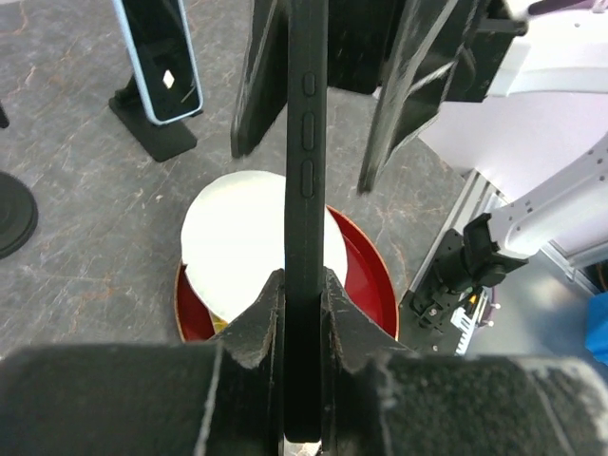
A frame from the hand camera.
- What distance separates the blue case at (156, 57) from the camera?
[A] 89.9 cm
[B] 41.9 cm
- [B]
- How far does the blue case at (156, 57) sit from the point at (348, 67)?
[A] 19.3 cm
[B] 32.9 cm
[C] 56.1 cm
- [B]
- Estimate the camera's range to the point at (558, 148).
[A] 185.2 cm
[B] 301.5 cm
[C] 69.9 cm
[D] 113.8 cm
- [C]
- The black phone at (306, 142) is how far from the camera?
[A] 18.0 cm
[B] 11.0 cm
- [B]
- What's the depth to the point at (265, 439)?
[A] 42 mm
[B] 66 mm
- [B]
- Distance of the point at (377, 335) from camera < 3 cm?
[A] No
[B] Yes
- [A]
